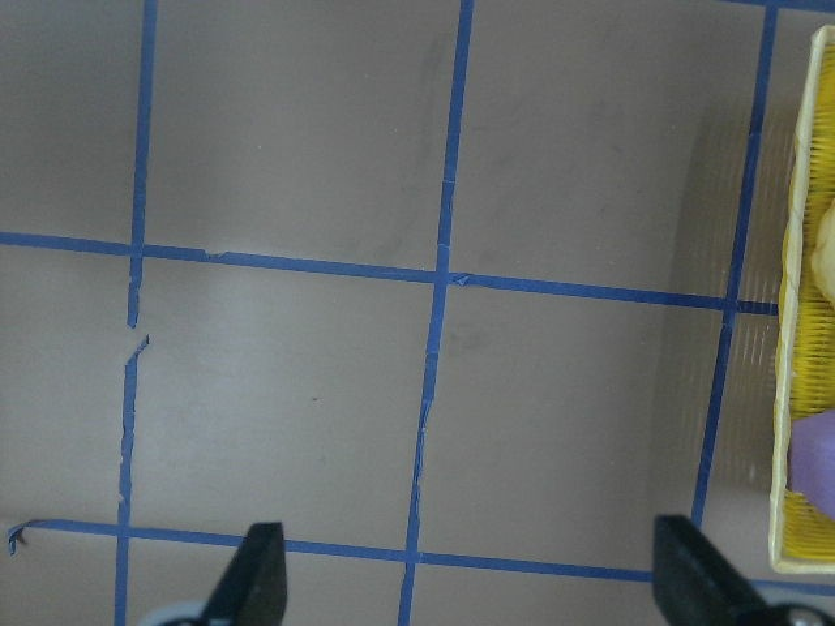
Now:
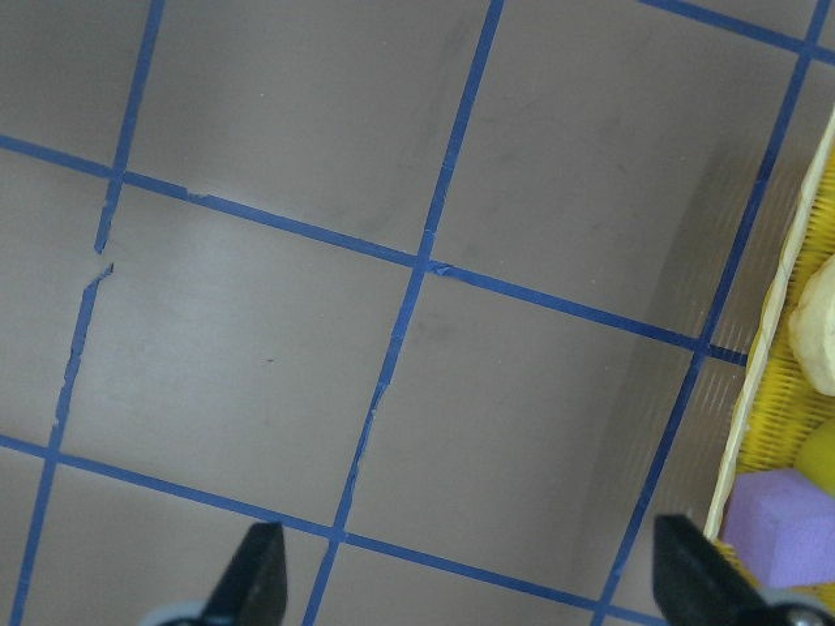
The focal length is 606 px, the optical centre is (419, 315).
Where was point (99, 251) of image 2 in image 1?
[133, 325]
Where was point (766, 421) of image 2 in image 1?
[809, 365]
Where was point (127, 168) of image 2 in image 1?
[144, 242]
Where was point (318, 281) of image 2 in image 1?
[346, 313]
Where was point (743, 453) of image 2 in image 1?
[793, 399]
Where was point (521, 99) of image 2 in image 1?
[506, 102]
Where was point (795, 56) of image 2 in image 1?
[761, 8]
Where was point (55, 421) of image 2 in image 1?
[120, 498]
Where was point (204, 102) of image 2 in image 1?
[206, 165]
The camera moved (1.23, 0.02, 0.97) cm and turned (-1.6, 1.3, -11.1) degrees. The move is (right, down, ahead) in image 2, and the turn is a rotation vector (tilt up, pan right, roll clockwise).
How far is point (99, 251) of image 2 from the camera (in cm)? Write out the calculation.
Match in image 1: (133, 325)
Lens distortion: small
Without the rotation = (133, 325) rotated by (1.6, -1.3, 11.1) degrees = (121, 251)
Disparity in x = 121 - 99 = 22 px
Pixels from centre = 121 - 419 = -298 px
Depth = (focal length · move right - pixels from centre · move ahead) / disparity = (606 · 1.23 - (-298) · 0.97) / 22 = (745.38 - (-289.06)) / 22 = 1034.44 / 22 = 47.0 cm
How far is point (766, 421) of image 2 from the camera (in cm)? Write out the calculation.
Match in image 1: (809, 365)
Lens distortion: small
Without the rotation = (809, 365) rotated by (1.6, -1.3, 11.1) degrees = (774, 419)
Disparity in x = 774 - 766 = 8 px, too small to triangulate
Depth by eye ≈ 48.8 cm
